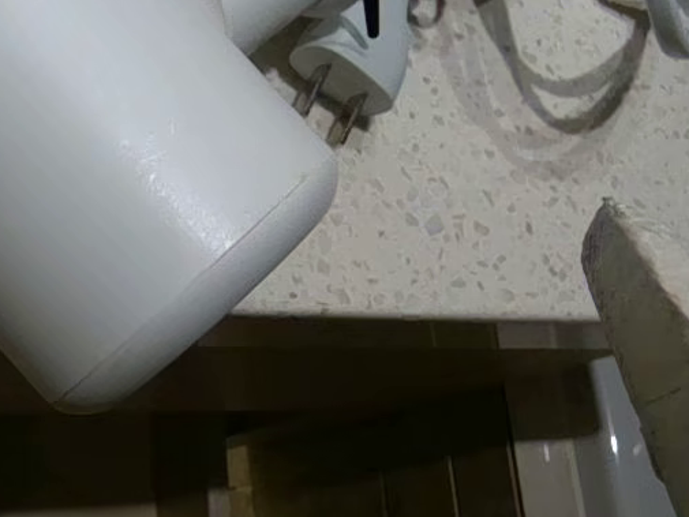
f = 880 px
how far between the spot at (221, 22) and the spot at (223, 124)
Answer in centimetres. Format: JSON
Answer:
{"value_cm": 3.8}
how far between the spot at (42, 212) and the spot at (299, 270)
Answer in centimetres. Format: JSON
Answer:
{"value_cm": 9.4}
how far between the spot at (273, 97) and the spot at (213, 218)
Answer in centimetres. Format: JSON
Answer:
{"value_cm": 2.8}
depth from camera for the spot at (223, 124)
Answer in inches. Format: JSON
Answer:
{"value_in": 5.4}
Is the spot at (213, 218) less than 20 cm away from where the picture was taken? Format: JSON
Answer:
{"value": true}
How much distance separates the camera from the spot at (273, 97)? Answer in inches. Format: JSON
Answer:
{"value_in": 5.9}
